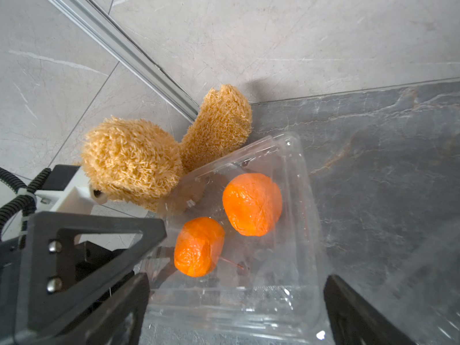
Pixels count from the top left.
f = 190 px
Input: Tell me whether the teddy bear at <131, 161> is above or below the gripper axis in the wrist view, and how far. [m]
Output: 0.029 m up
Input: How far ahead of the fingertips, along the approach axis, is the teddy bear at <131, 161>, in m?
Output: About 0.072 m
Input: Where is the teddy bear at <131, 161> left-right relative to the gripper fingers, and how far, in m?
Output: 0.083 m left
